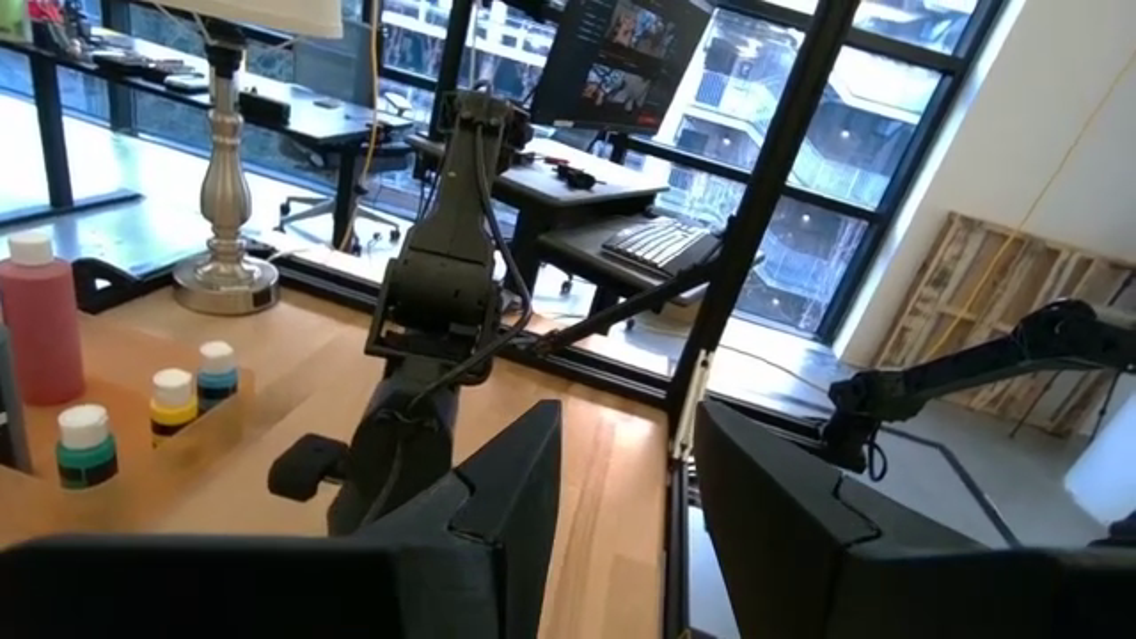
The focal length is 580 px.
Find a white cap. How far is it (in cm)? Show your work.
Location: (84, 423)
Edges: (82, 405), (82, 449)
Apparent span = 449 - 405 = 44 px
Actual span ~ 3.2 cm
Depth = focal length * actual span / apparent span = 580 * 3.2 / 44 = 42.2 cm
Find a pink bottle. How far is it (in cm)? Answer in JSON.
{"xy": [38, 281], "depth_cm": 49.2}
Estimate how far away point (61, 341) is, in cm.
52.8
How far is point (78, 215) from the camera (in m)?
2.683
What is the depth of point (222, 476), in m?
0.529
